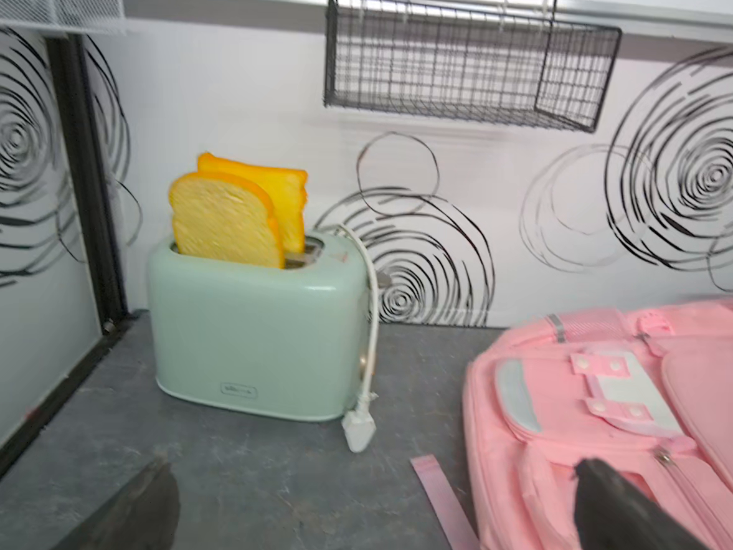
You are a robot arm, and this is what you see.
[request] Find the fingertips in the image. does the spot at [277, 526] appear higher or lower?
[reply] lower
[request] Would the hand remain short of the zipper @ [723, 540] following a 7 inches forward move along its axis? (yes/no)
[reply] no
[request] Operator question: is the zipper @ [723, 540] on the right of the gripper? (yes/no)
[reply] yes
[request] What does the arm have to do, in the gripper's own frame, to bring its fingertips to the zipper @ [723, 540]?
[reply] right: 9.3 inches, then down: 8.2 inches, then forward: 4.1 inches
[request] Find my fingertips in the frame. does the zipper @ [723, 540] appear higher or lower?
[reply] lower
